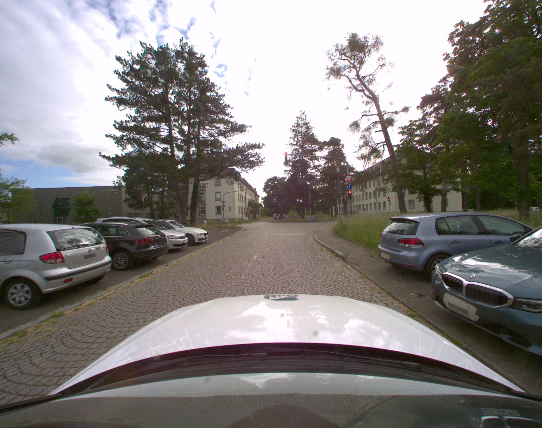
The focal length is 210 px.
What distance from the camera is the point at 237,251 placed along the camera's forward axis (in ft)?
30.5

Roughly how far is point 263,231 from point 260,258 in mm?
12204

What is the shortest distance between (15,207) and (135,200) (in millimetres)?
16622

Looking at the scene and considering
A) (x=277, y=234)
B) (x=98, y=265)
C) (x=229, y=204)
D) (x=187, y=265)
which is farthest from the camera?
(x=229, y=204)

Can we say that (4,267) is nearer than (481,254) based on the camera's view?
No

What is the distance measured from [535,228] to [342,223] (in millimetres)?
10550

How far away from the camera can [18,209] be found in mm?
32159

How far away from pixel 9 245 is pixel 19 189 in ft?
148

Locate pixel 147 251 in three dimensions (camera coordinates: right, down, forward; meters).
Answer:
(-3.87, 1.16, 6.83)

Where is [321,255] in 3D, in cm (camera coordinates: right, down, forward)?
(194, 155, 794)

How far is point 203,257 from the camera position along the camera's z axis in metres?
8.26

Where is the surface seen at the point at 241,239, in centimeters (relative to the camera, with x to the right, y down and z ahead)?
(-191, 168, 1416)

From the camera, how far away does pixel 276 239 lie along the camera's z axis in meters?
13.2

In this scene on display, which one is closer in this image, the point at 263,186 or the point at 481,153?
the point at 481,153

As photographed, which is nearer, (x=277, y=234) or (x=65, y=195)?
(x=277, y=234)

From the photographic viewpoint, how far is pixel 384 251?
5295 millimetres

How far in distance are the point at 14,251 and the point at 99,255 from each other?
126 cm

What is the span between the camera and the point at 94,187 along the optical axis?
179ft

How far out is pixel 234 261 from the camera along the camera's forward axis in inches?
290

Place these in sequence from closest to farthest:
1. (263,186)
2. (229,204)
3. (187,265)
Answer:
(187,265), (229,204), (263,186)

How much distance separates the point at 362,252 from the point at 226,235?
12.7 m

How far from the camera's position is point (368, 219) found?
9.93 meters

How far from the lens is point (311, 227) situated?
24.0m
